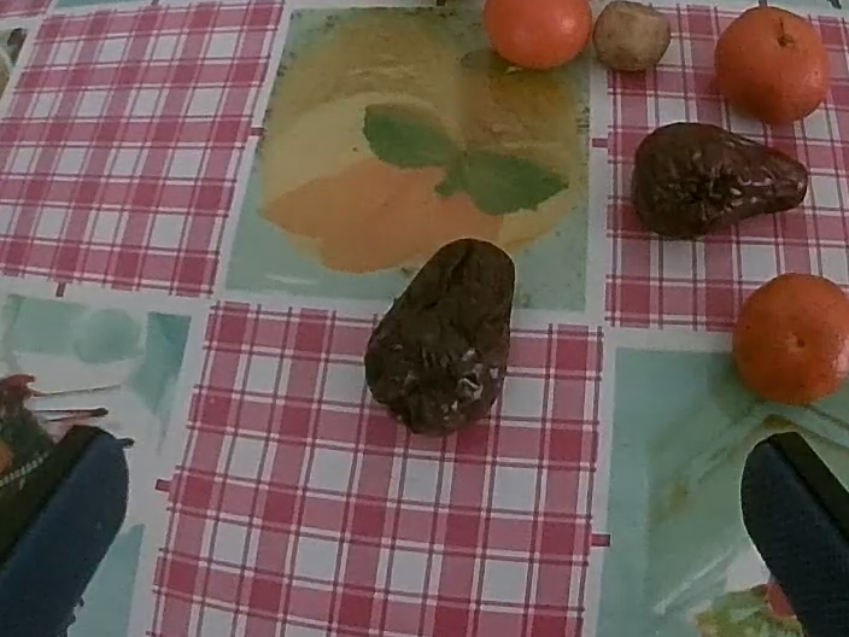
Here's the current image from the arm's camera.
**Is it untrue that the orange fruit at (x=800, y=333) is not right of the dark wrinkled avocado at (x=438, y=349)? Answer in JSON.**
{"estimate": "yes"}

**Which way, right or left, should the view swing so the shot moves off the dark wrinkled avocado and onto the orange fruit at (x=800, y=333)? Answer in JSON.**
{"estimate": "right"}

